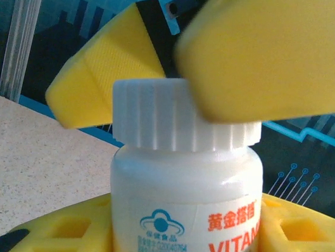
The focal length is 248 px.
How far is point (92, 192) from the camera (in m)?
0.470
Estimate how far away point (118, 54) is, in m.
0.111
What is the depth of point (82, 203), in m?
0.077
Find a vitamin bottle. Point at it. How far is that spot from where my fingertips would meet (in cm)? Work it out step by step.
Where the fingertips would meet: pixel (184, 205), depth: about 9.3 cm
Vitamin bottle: pixel (187, 184), depth: about 5.6 cm
Forward = object depth - fingertip depth = 5.6 - 9.3 = -3.7 cm
Right of the fingertips: about 0.0 cm
Down from the fingertips: about -1.8 cm
Straight-line distance = sqrt(forward^2 + right^2 + down^2) = sqrt((-3.7)^2 + 0.0^2 + (-1.8)^2) = 4.1 cm
